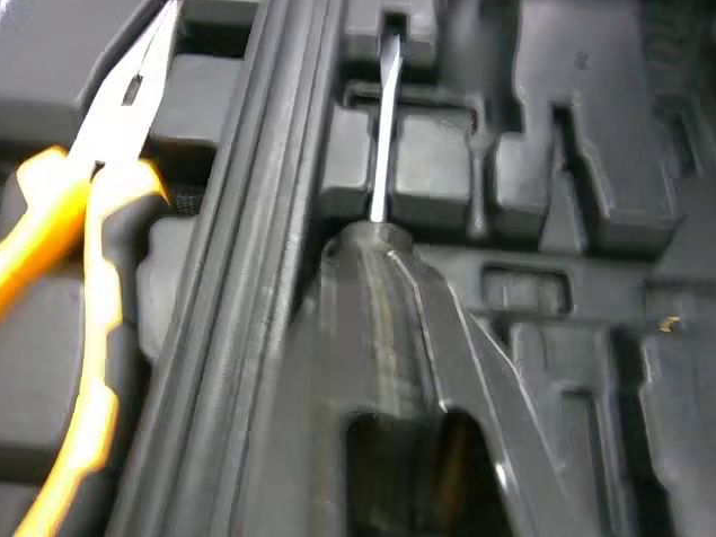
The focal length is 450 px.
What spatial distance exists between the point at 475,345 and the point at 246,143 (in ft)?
0.272

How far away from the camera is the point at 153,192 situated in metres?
0.112

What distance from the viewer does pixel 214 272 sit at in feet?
0.330

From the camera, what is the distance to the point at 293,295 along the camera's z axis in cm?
10.0

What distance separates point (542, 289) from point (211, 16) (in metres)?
0.136

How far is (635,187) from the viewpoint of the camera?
121 millimetres

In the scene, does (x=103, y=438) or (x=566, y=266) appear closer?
(x=103, y=438)

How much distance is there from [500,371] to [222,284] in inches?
2.56

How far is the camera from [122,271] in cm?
10.1

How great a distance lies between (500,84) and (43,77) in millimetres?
140

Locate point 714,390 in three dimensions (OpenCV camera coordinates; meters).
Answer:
(0.084, 0.029, 0.103)

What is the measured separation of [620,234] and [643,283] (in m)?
0.017

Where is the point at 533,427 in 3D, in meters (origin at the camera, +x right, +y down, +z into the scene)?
(0.023, 0.020, 0.057)

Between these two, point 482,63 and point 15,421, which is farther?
point 482,63

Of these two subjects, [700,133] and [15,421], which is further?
[700,133]

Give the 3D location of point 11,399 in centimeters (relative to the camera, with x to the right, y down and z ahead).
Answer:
(-7.5, 2.8, 9.4)

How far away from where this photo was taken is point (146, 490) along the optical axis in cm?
8.3

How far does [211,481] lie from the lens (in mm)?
84

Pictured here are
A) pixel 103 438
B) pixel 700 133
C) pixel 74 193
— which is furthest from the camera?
pixel 700 133

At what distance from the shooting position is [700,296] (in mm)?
125

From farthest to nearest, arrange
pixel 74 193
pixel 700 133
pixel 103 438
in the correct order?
pixel 700 133 > pixel 74 193 > pixel 103 438

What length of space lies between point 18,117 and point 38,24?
34 mm

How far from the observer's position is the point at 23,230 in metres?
0.107
